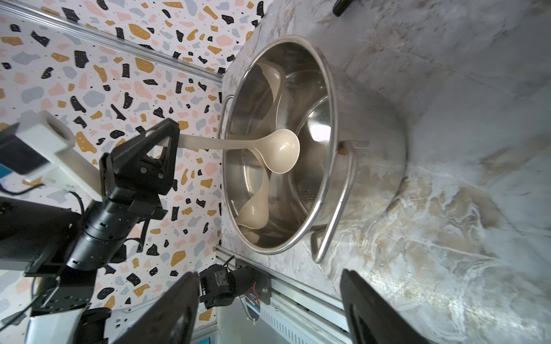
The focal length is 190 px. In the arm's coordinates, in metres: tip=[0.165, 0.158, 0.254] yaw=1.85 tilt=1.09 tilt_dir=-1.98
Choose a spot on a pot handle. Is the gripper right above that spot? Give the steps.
Pot handle: at (330, 232)
Where the gripper would land: (441, 233)
Error right in the image: about -0.016 m
Error up in the image: about 0.015 m
Image right, in the arm's axes = (cos(yaw), sin(yaw)) = (cos(1.85), sin(1.85)) = (-0.276, 0.961)
Image up, in the arm's axes = (-sin(yaw), cos(yaw)) = (-0.961, -0.276)
Move = error right * image right + error up * image up = -0.016 * (-0.276, 0.961) + 0.015 * (-0.961, -0.276) = (-0.010, -0.020) m
Goal = tip + move = (0.165, 0.158) + (-0.010, -0.020) = (0.155, 0.138) m
Length of the move = sqrt((-0.010)^2 + (-0.020)^2) = 0.022 m
Lined up (within 0.02 m)? 0.022 >= 0.02, so no
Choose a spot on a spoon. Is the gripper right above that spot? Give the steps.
Spoon: at (278, 147)
Where the gripper would land: (441, 233)
Error right in the image: about -0.205 m
Error up in the image: about 0.127 m
Image right, in the arm's axes = (cos(yaw), sin(yaw)) = (cos(1.85), sin(1.85)) = (-0.276, 0.961)
Image up, in the arm's axes = (-sin(yaw), cos(yaw)) = (-0.961, -0.276)
Move = error right * image right + error up * image up = -0.205 * (-0.276, 0.961) + 0.127 * (-0.961, -0.276) = (-0.065, -0.232) m
Goal = tip + move = (0.165, 0.158) + (-0.065, -0.232) = (0.100, -0.074) m
Length of the move = sqrt((-0.065)^2 + (-0.232)^2) = 0.241 m
Lined up (within 0.02 m)? 0.241 >= 0.02, so no
